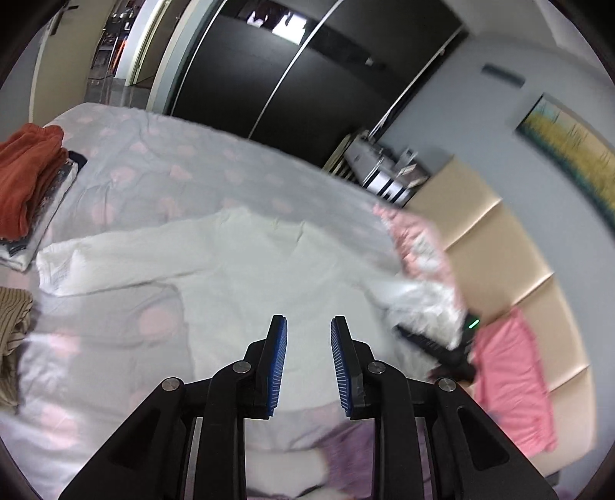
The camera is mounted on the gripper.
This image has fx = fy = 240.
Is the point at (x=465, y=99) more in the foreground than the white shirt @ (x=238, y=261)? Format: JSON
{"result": false}
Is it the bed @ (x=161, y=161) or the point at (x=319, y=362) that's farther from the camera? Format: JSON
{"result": "bed @ (x=161, y=161)"}
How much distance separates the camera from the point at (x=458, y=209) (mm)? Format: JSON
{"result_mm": 1111}
